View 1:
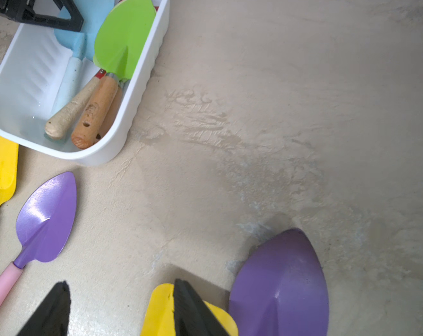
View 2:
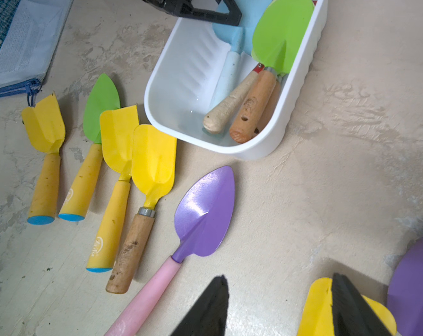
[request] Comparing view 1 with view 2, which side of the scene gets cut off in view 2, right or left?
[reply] Right.
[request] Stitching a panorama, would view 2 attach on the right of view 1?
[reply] No.
